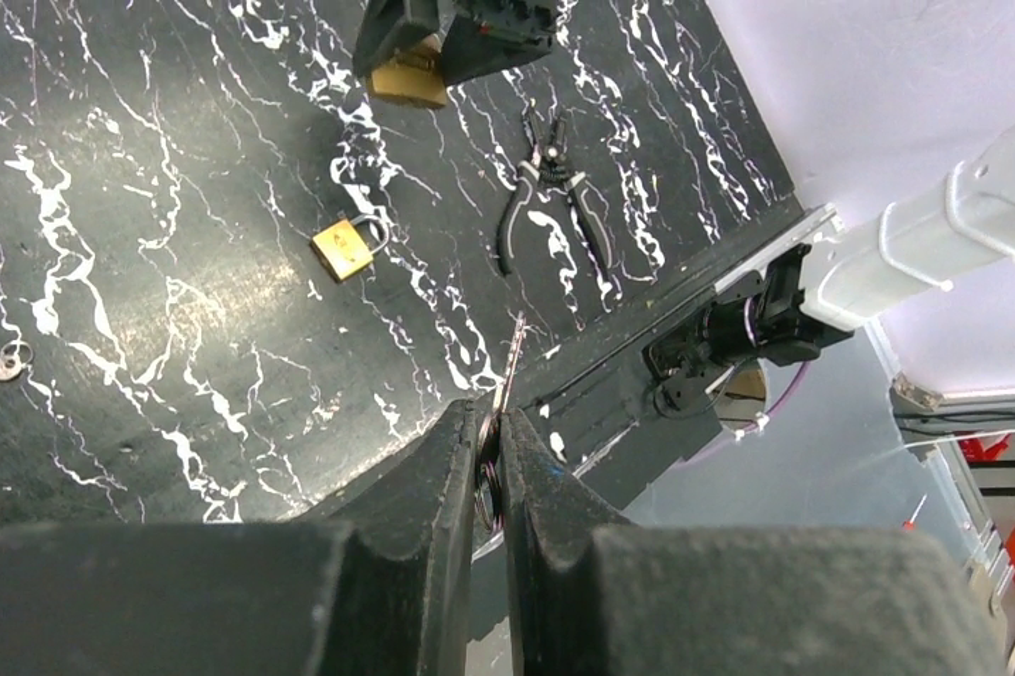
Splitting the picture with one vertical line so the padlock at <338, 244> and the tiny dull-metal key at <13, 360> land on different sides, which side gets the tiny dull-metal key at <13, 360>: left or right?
left

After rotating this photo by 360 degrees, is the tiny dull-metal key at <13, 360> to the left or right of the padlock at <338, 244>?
left

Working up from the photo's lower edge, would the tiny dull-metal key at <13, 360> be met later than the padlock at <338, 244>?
no

